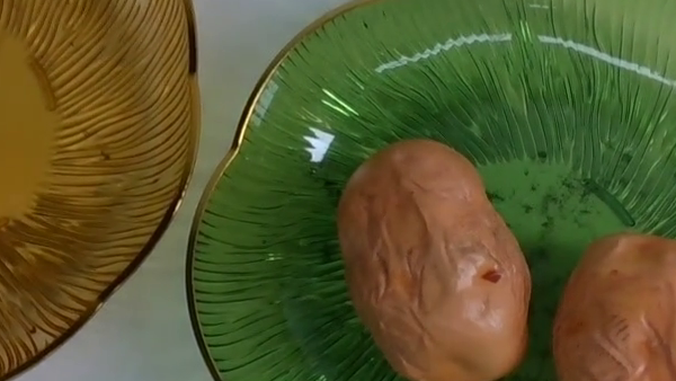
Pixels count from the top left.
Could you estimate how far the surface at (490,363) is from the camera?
357 millimeters
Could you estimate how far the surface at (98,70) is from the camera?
453 millimeters
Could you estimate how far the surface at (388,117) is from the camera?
421 millimeters
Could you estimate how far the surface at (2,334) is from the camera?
408 millimeters
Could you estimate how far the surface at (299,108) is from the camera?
410 millimeters
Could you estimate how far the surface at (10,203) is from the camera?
443 millimeters
